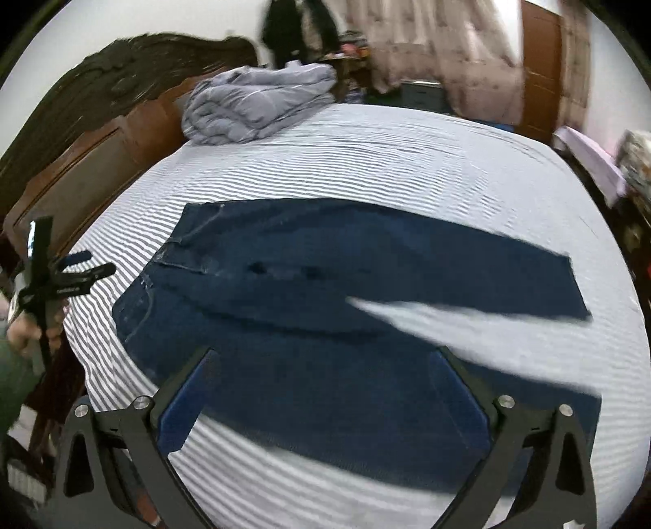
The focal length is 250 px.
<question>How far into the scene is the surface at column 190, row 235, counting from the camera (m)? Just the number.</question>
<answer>0.477</answer>
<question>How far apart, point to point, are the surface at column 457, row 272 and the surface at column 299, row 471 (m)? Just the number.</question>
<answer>0.370</answer>
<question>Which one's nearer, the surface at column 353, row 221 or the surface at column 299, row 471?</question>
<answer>surface at column 299, row 471</answer>
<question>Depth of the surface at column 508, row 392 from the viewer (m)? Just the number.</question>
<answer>0.233</answer>
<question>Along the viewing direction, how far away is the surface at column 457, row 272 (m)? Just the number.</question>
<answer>0.368</answer>
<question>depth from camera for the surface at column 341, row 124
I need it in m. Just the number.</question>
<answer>0.914</answer>
